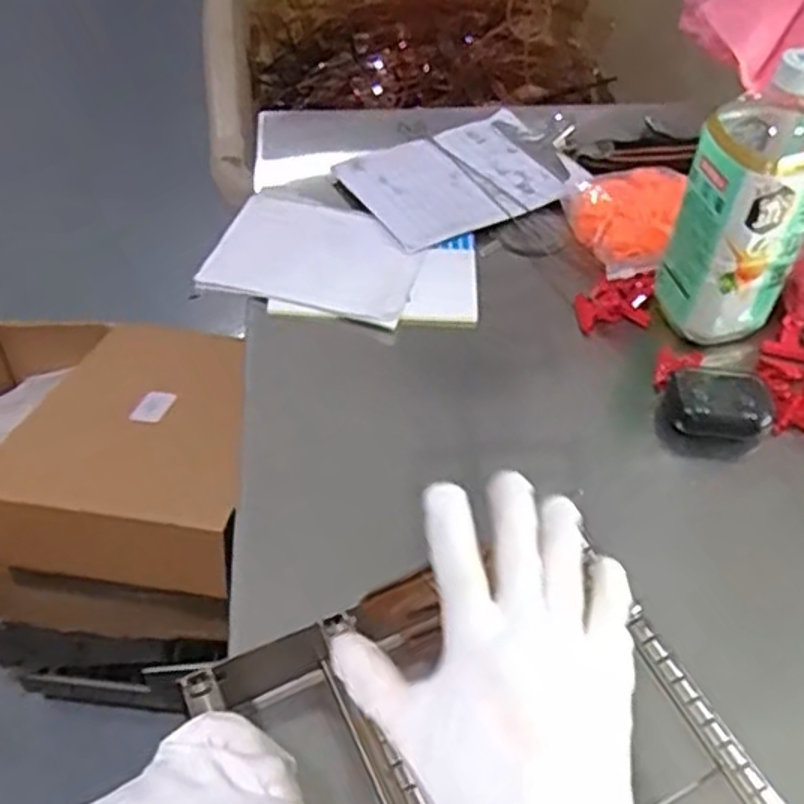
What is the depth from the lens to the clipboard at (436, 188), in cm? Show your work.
Opposite edges: (367, 210), (555, 147)
Physical size across the view ~ 18.9 cm
Size in the image = sqrt((555 - 367)**2 + (210 - 147)**2) = 198 px
Focal length ~ 860 px
Distance = focal length * physical size / size in the image = 860 * 18.9 / 198 = 82.1 cm
